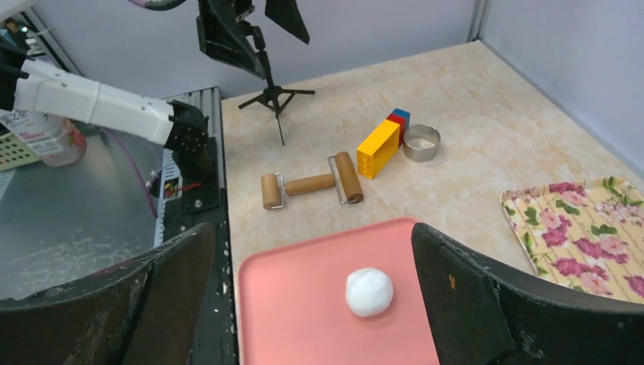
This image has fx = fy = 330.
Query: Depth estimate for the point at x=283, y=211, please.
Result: 59.1cm.
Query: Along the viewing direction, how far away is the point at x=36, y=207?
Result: 65.1cm.
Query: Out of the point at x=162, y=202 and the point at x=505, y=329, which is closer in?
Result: The point at x=505, y=329.
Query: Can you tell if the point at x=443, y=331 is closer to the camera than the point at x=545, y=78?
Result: Yes.
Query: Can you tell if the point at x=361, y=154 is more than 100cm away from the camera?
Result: No.
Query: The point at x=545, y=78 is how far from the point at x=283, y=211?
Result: 65.7cm.
